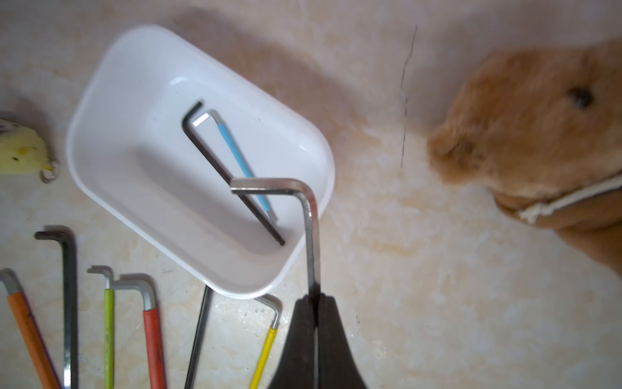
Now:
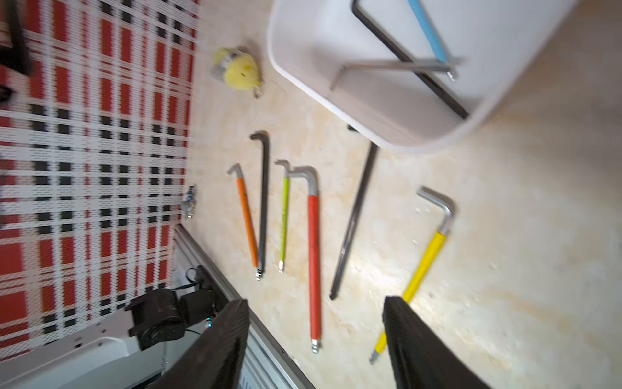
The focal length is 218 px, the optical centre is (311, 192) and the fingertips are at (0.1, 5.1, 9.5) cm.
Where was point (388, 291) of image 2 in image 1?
[238, 383]
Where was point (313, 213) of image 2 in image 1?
[152, 328]
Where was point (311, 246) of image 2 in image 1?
[152, 365]
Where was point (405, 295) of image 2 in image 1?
[252, 383]
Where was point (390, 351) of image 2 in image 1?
out of view
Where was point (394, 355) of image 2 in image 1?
out of view
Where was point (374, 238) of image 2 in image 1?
[222, 341]
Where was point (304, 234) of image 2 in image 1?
[141, 351]
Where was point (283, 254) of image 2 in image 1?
[111, 382]
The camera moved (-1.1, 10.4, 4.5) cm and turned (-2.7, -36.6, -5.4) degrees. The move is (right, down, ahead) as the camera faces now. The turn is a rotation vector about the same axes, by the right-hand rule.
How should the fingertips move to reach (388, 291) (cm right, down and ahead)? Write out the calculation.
Same point in image 1: (238, 383)
Lens distortion: small, but non-square pixels can throw off triangulation
Depth by eye ≈ 23.2 cm
Right of the camera ≈ 8.2 cm
Down from the camera ≈ 9.8 cm
From the fingertips = (right, down, depth) - fingertips = (8.2, 9.8, 23.2) - (0.1, 5.1, 9.5) = (8.1, 4.7, 13.7) cm
Is that point where the fingertips would close? no
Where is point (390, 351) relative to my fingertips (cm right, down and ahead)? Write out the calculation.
Same point in image 1: out of view, so can't triangulate
Depth by eye ≈ 8.3 cm
Right of the camera ≈ 3.0 cm
Down from the camera ≈ 5.7 cm
From the fingertips = (right, down, depth) - fingertips = (3.0, 5.7, 8.3) - (0.1, 5.1, 9.5) = (2.9, 0.6, -1.2) cm
Is that point where the fingertips would close? maybe
